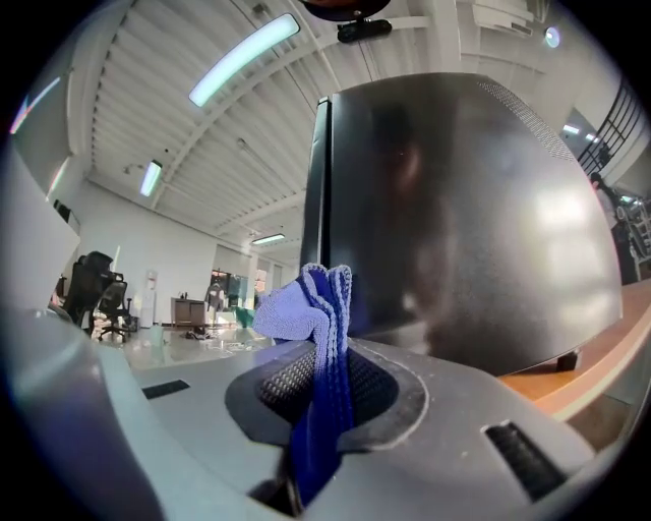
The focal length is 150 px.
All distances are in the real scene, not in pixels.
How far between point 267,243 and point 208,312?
108.92 inches

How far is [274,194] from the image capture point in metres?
2.873

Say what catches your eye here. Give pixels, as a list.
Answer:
- cloth (310, 305)

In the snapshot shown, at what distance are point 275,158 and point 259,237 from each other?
2878 millimetres

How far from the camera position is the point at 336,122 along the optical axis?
0.584ft

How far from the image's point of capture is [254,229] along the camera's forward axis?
4.112m

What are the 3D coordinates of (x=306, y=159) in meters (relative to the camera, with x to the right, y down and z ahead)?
(-0.362, -1.612, 2.099)

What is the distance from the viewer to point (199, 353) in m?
1.972

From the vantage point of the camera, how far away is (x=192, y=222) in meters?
3.508

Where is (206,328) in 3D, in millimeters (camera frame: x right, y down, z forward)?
(-3328, 1753, 3323)

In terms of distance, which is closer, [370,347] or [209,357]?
[370,347]

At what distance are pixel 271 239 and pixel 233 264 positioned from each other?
161.5cm

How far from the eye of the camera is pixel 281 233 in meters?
4.369

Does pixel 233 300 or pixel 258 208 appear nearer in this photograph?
pixel 258 208

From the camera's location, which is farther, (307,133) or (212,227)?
(212,227)

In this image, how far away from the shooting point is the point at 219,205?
10.093 ft

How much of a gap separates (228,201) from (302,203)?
1787mm

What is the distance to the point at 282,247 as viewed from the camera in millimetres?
5222
